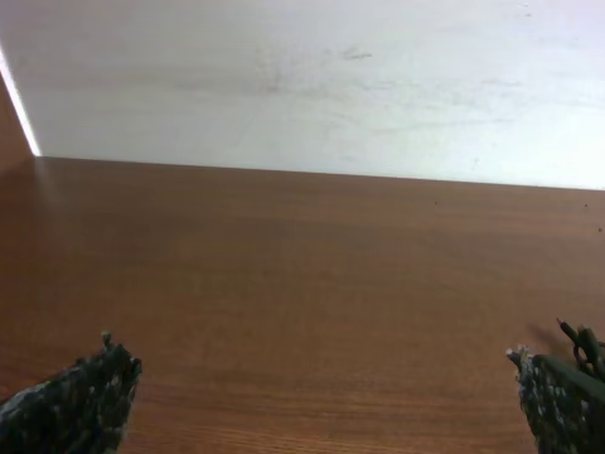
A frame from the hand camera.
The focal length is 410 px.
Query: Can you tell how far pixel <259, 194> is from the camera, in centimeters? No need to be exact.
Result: 56 centimeters.
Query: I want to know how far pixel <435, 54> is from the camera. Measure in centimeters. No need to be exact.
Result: 52 centimeters.
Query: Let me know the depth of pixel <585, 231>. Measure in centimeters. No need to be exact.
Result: 47 centimeters.
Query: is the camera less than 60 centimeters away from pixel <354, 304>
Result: Yes.
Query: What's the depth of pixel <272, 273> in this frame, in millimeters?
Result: 412 millimeters.
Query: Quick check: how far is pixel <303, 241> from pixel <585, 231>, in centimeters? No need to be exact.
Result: 34 centimeters.
